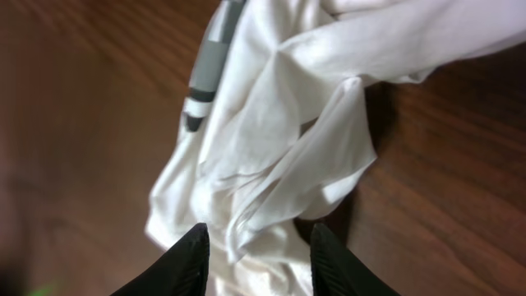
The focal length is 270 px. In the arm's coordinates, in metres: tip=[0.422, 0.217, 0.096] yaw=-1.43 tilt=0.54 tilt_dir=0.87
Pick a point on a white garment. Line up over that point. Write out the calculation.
White garment: pixel (252, 175)
Spot straight below the gripper: (286, 218)
Offset right in the image ≈ -0.016 m
Offset up in the image ≈ 0.019 m
Image right, in the arm's axes = (cos(yaw), sin(yaw)) = (cos(-1.43), sin(-1.43)) = (0.140, -0.990)
Image up, in the arm's axes = (-sin(yaw), cos(yaw)) = (0.990, 0.140)
Move = offset right * image right + offset up * image up = -0.016 * (0.140, -0.990) + 0.019 * (0.990, 0.140) = (0.017, 0.018) m
Target = tip + move = (0.422, 0.217) + (0.017, 0.018) = (0.439, 0.235) m
Length of the move = sqrt(0.017^2 + 0.018^2) = 0.025 m
Already lined up (within 0.02 m)? 0.025 >= 0.02, so no
